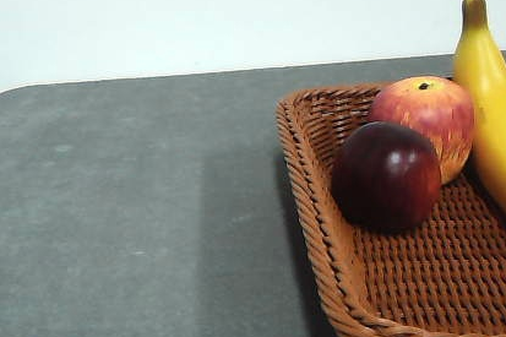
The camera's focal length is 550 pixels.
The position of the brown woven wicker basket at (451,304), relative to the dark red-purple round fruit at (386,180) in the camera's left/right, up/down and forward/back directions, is 23mm right, 68mm down and 30mm back.
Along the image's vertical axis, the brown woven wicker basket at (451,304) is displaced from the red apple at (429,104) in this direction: down.
